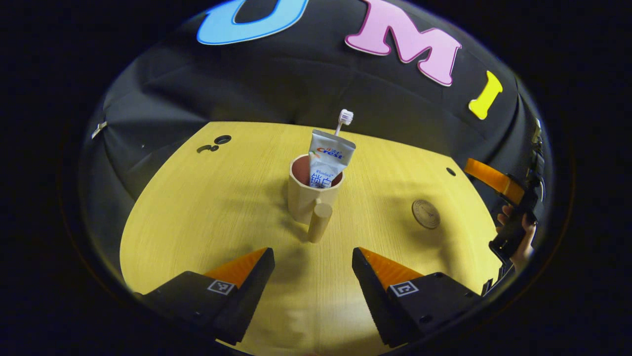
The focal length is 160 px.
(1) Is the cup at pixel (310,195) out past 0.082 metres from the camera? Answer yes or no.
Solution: yes
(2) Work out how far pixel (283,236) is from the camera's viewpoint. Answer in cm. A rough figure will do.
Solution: 23 centimetres
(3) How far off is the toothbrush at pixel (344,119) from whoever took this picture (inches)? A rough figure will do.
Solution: 8 inches
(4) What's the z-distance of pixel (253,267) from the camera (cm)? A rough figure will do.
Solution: 10 centimetres
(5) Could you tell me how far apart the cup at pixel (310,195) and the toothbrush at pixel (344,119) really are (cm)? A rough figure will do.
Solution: 12 centimetres
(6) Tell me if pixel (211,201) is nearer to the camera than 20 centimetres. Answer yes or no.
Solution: no
